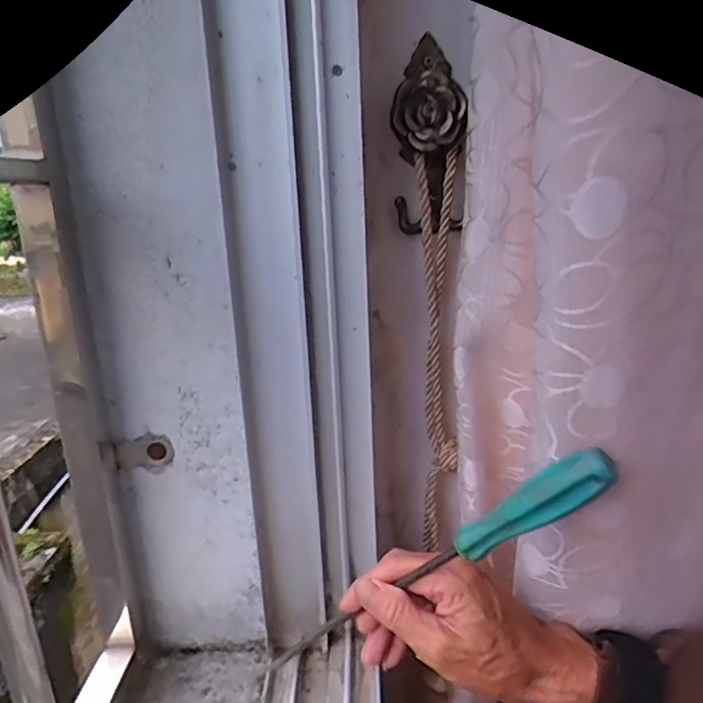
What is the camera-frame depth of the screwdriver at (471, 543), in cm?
35.3
